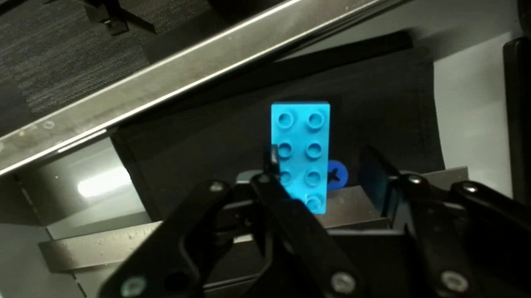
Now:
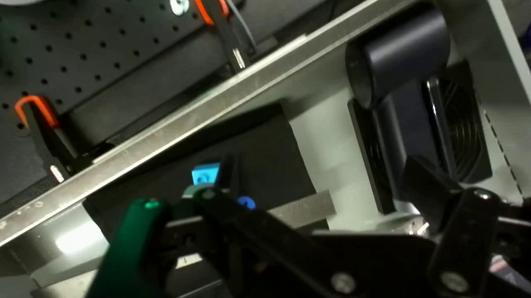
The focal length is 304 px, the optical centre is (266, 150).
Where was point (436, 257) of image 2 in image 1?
on the gripper
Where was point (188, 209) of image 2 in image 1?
on the gripper
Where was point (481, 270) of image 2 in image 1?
on the gripper
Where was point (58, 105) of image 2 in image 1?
out of view
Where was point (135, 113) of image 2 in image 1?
out of view
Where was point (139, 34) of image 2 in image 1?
out of view
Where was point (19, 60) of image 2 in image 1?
out of view
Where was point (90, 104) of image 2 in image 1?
out of view
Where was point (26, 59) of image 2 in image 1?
out of view
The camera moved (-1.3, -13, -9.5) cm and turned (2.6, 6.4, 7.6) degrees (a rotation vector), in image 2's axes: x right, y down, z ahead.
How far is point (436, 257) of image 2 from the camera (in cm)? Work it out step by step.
In image 1: it moves with the camera, so can't triangulate
Estimated depth ≈ 7.5 cm
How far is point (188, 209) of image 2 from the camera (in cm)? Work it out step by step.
In image 1: it moves with the camera, so can't triangulate
Estimated depth ≈ 11.4 cm
